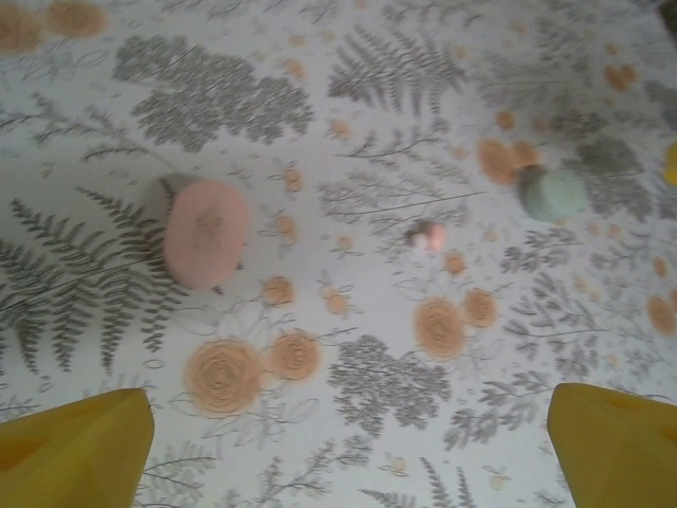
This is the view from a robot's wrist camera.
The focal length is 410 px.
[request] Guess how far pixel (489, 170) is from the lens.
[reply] ~14.3 in
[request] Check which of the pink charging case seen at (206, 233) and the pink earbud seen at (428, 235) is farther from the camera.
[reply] the pink earbud
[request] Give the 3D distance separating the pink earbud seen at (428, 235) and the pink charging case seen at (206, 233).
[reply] ~6.1 in
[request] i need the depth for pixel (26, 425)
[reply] ~2.8 in
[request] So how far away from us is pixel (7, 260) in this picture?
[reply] ~7.9 in
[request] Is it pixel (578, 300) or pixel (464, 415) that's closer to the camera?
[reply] pixel (464, 415)
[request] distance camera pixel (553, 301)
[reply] ~13.4 in
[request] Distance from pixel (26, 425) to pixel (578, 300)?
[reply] ~15.1 in
